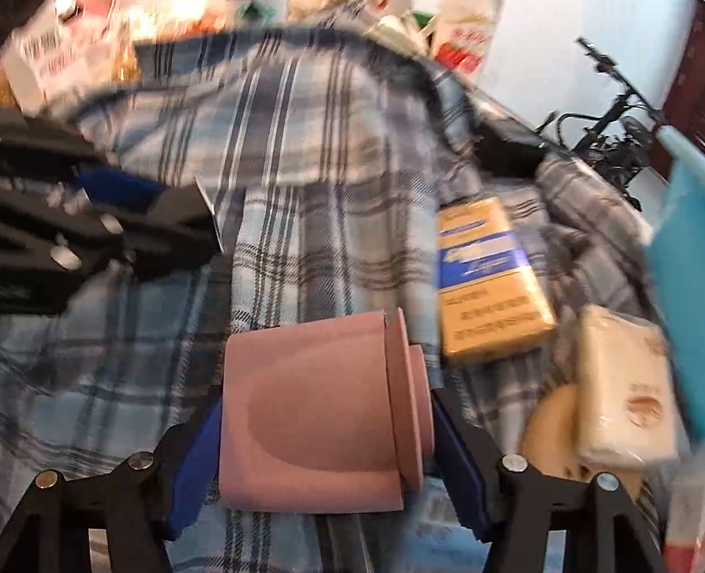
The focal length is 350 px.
| depth at the spot at pixel (546, 58) | 100.6 centimeters |
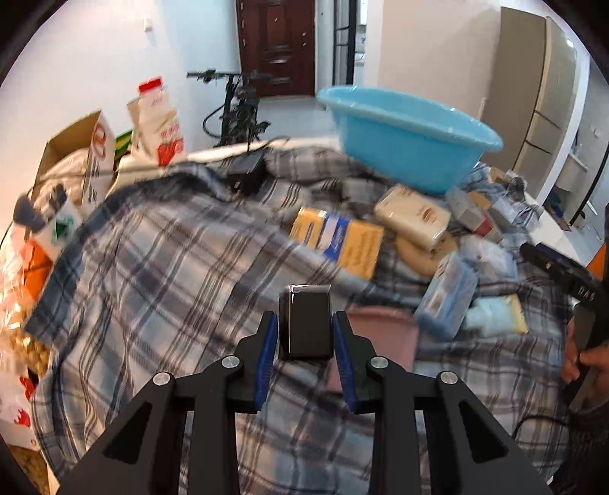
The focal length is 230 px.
| depth at the spot at pixel (441, 256) | 22.2 centimeters |
